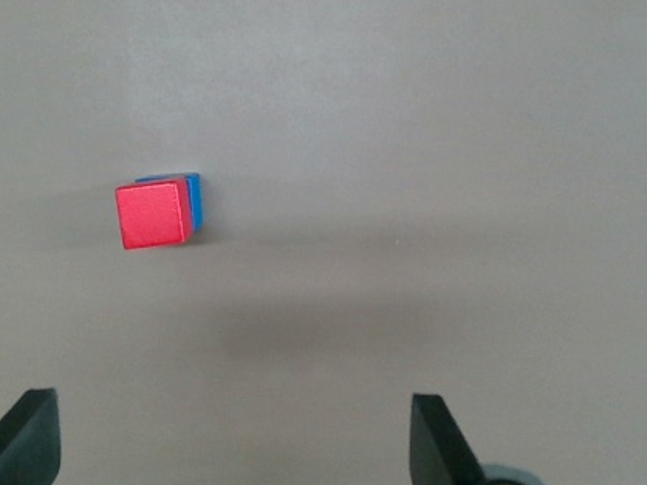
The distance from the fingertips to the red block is 31.6 centimeters.
